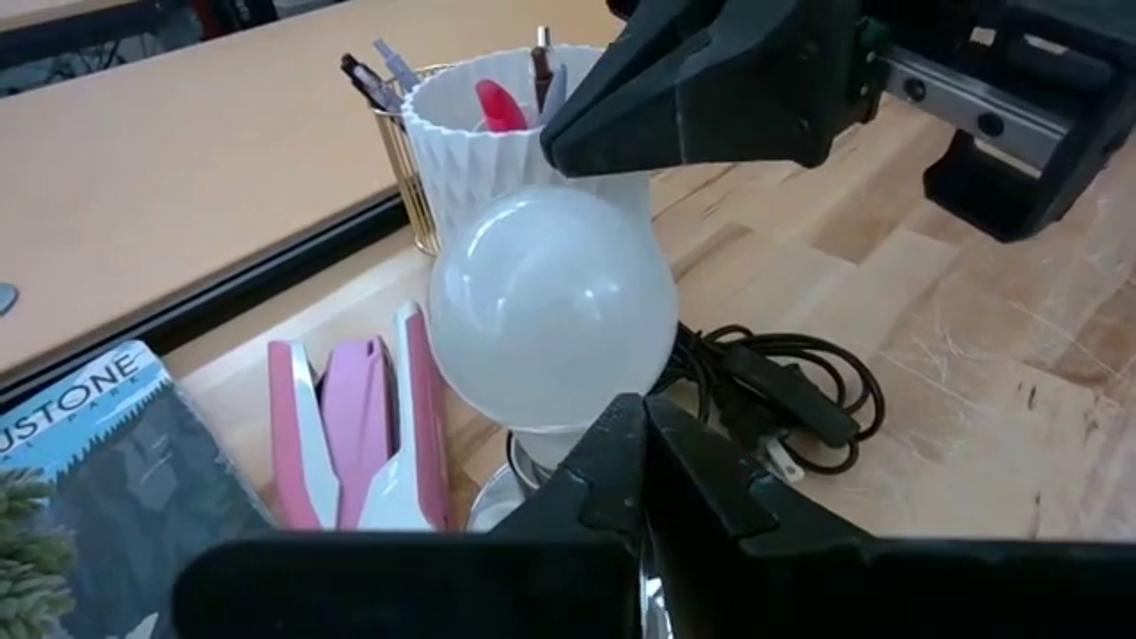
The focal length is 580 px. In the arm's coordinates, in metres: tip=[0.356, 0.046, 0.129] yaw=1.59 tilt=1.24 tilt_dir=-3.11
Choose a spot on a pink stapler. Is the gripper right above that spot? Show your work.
Pink stapler: pixel (364, 435)
Spot straight below the gripper: below the picture
Error right in the picture: about -0.103 m
Error up in the picture: about 0.085 m
Picture right, in the arm's axes = (cos(yaw), sin(yaw)) = (cos(1.59), sin(1.59)) = (-0.019, 1.000)
Picture up, in the arm's axes = (-sin(yaw), cos(yaw)) = (-1.000, -0.019)
Move = error right * picture right + error up * picture up = -0.103 * (-0.019, 1.000) + 0.085 * (-1.000, -0.019) = (-0.083, -0.105) m
Target = tip + move = (0.356, 0.046) + (-0.083, -0.105) = (0.273, -0.059) m
Distance to move = sqrt((-0.083)^2 + (-0.105)^2) = 0.134 m
Lined up (within 0.02 m)? 0.134 >= 0.02, so no
